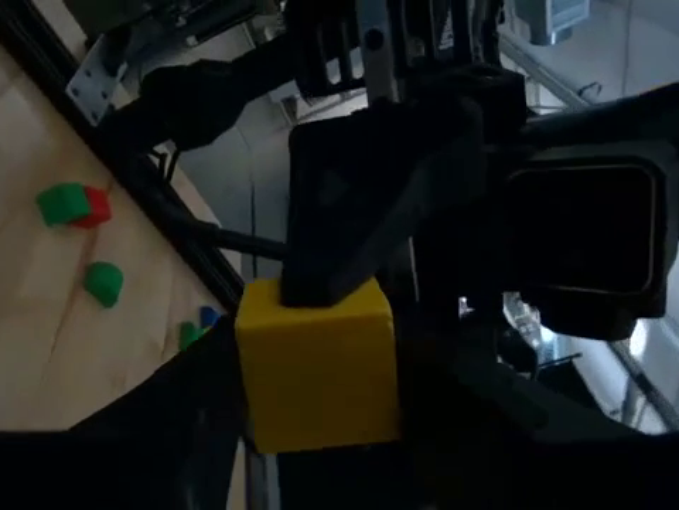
If the yellow block near (316, 353) and the green block near (102, 282) traded places, would the yellow block near (316, 353) then be on the right or left of the green block near (102, 282) in the photo?
left
If this photo were cropped to just its right half, would most of the green block near (102, 282) survive the crop?
no
Relative to the green block near (102, 282), does the yellow block near (316, 353) belong to the foreground or the background of the shot?
the foreground
If I tell someone to run a cable straight from the camera to one object, which needs less cable, the yellow block near (316, 353) or the green block near (102, 282)?
the yellow block
